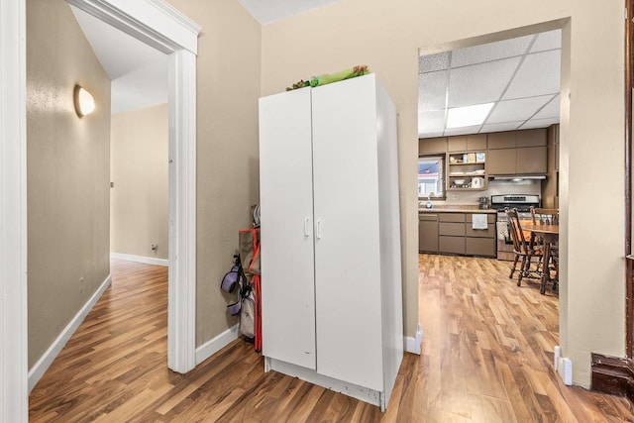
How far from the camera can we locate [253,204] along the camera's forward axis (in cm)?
241

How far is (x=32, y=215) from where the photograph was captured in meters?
1.79

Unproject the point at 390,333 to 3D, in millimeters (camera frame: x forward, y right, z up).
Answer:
(1631, 429, -708)

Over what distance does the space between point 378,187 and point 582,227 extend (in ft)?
4.13

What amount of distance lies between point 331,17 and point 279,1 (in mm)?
429

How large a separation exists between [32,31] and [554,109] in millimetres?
6071

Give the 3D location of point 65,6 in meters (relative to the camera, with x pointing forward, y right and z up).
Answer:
(2.19, -1.96, 1.60)

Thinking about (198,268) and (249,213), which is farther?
(249,213)

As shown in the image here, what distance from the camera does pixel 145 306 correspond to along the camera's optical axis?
289 cm

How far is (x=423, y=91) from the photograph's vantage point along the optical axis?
367 centimetres

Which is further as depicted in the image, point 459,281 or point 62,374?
point 459,281

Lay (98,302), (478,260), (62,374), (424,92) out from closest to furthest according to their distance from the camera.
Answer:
(62,374)
(98,302)
(424,92)
(478,260)

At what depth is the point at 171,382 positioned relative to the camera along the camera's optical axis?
168 cm

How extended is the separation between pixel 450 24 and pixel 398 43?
0.34 meters

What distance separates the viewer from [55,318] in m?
2.04

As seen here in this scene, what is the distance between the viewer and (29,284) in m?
1.75

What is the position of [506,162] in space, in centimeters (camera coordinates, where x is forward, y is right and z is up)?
(557, 376, 96)

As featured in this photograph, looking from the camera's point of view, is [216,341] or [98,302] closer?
[216,341]

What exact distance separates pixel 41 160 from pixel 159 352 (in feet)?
5.07

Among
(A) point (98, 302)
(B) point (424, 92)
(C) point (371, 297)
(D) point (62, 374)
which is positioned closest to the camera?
(C) point (371, 297)

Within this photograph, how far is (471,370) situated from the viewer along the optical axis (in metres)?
1.82

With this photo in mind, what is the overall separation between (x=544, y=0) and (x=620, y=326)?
1947mm

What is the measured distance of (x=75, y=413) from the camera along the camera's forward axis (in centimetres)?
143
